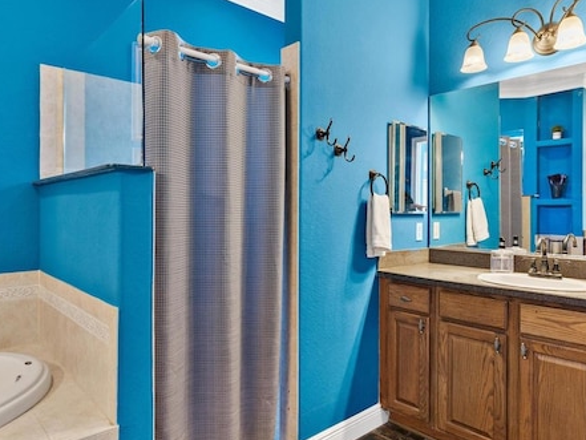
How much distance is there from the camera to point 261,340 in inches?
76.0

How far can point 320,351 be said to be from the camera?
217cm

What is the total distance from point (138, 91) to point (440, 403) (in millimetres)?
2072

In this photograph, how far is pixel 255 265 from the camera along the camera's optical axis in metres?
1.94

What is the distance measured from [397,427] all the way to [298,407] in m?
0.75

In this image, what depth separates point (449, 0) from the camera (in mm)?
2706

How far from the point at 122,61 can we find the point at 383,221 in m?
1.51

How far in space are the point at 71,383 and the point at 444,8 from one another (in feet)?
9.83

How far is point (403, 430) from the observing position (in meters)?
2.41

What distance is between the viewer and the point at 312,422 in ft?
6.97

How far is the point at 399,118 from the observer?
2.60 metres

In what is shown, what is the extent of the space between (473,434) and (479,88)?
1.97m

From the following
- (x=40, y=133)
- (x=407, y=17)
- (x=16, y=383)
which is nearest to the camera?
(x=16, y=383)

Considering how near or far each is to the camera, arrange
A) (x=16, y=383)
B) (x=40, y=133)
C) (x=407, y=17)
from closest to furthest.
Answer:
(x=16, y=383) → (x=40, y=133) → (x=407, y=17)

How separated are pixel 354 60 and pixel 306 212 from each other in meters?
0.92

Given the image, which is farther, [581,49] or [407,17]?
[407,17]

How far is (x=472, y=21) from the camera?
260 centimetres

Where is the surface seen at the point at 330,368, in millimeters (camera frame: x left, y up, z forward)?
(-194, -791, 2208)

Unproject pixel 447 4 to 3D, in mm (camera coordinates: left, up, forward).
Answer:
(-1000, 1404, 2721)

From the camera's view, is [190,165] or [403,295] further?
[403,295]

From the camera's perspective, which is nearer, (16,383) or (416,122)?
(16,383)

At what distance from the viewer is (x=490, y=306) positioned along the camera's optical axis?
78.4 inches

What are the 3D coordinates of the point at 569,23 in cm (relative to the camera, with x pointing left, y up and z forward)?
(-140, 100, 214)
